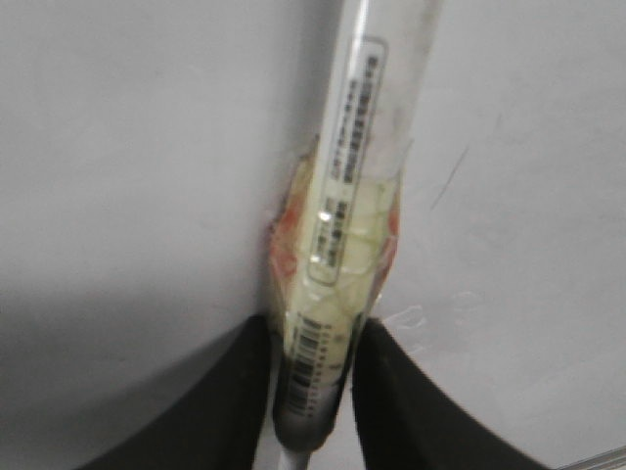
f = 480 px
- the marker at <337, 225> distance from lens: 0.087 meters
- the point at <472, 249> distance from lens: 0.126 meters
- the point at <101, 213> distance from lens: 0.100 meters
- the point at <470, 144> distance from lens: 0.113 meters
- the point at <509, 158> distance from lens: 0.117 meters
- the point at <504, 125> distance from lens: 0.113 meters
